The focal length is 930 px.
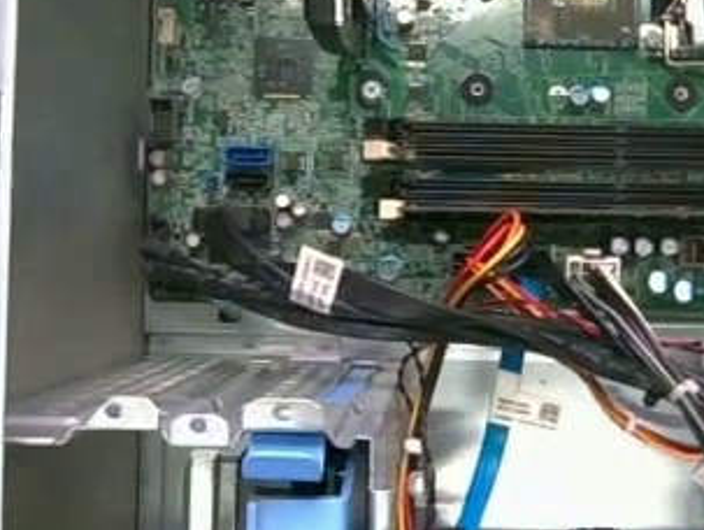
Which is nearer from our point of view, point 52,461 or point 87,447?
point 52,461

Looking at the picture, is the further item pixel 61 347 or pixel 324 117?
pixel 324 117

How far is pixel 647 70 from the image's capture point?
32.6 cm

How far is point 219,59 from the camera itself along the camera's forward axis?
0.343m

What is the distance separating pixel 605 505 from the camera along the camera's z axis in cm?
34.6

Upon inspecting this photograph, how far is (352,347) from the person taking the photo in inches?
13.68

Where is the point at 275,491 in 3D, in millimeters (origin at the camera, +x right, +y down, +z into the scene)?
(-16, 48, 204)

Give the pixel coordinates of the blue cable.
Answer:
[486, 470]

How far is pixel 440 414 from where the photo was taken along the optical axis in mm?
351

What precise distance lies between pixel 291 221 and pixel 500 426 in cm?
10.3

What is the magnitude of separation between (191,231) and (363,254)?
6.2 cm

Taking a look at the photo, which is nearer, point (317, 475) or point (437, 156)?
point (317, 475)

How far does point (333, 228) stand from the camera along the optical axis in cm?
33.3

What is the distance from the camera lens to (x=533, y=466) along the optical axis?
0.350 meters

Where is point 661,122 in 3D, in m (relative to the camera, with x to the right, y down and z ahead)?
(0.113, -0.052, 0.325)

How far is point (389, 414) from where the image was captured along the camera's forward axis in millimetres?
246

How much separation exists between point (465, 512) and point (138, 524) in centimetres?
13.5

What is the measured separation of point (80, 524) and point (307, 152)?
0.472 feet
